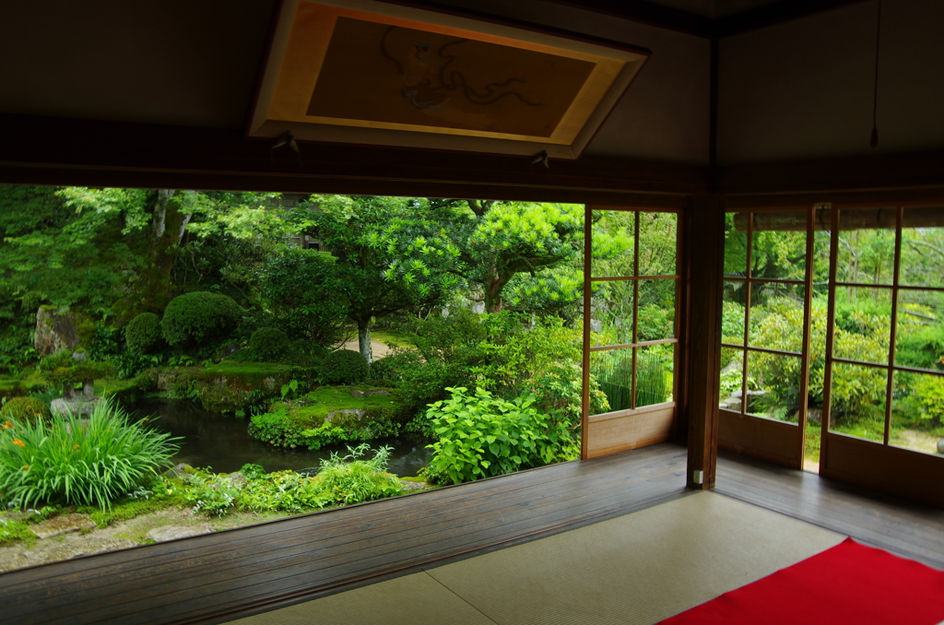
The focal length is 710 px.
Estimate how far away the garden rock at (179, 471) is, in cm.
615.0
